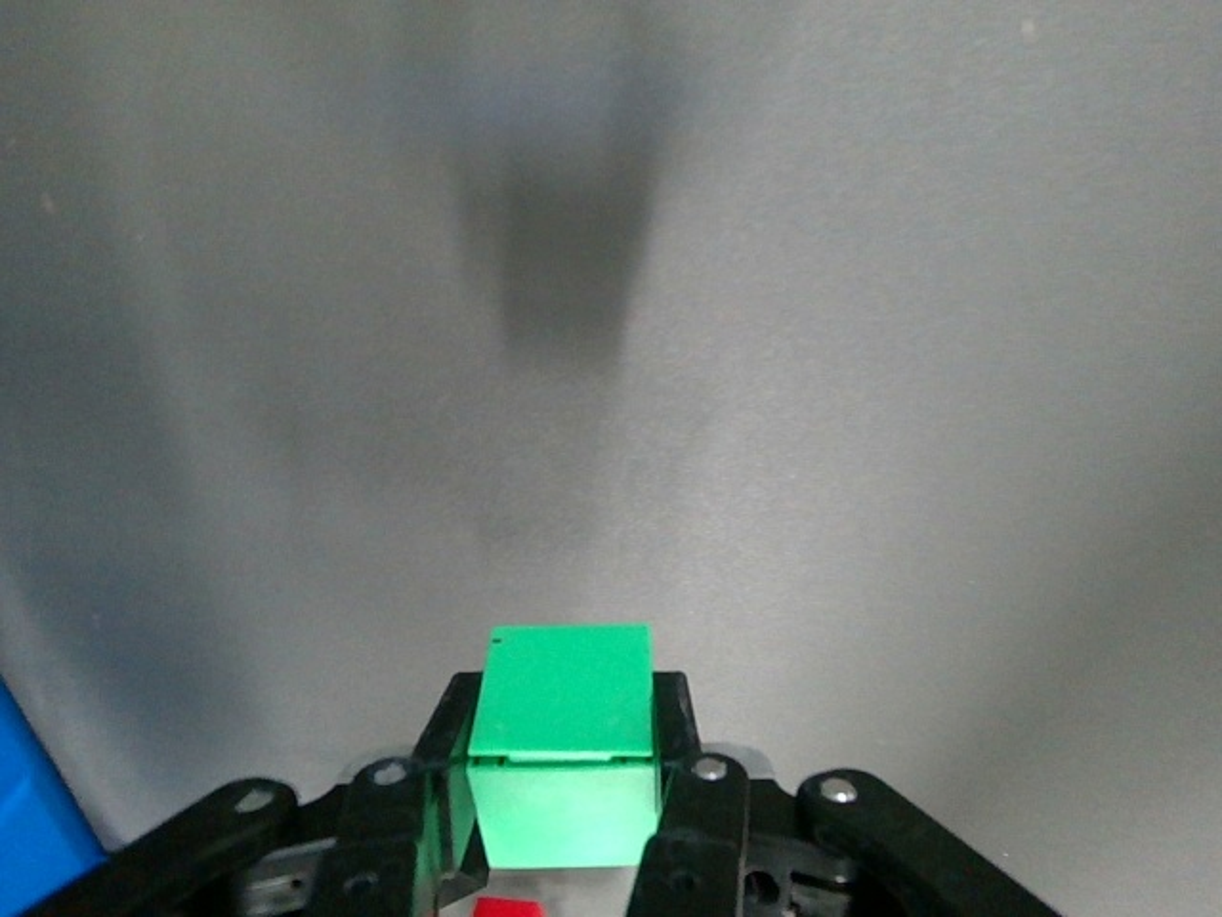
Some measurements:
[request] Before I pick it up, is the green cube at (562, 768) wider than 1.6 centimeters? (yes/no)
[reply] Yes
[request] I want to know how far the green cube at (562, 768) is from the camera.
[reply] 129 millimeters
